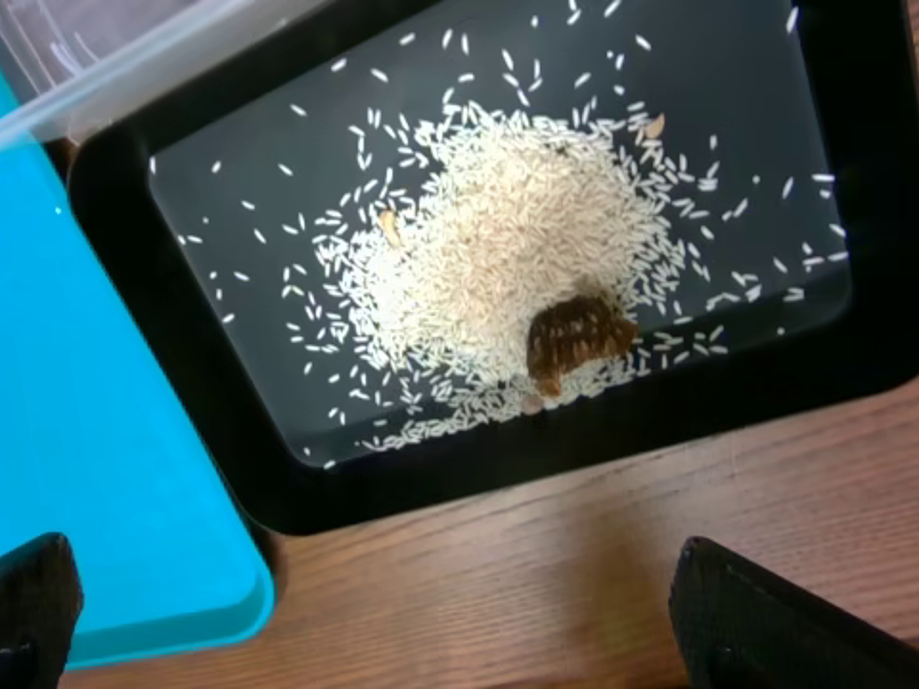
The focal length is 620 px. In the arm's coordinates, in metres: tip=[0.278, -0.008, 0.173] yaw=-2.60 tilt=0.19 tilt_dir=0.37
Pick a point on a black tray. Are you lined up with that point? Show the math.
Black tray: at (872, 332)
Where the gripper would land: (452, 265)
Offset right in the image: about 0.151 m
Offset up in the image: about -0.013 m
Image right, in the arm's axes = (cos(yaw), sin(yaw)) = (cos(-2.60), sin(-2.60)) = (-0.857, -0.516)
Image up, in the arm's axes = (-sin(yaw), cos(yaw)) = (0.516, -0.857)
Move = offset right * image right + offset up * image up = 0.151 * (-0.857, -0.516) + (-0.013) * (0.516, -0.857) = (-0.136, -0.067) m
Goal = tip + move = (0.278, -0.008) + (-0.136, -0.067) = (0.142, -0.075) m
Distance to move = sqrt((-0.136)^2 + (-0.067)^2) = 0.152 m
Lined up (within 0.02 m)? 0.152 >= 0.02, so no
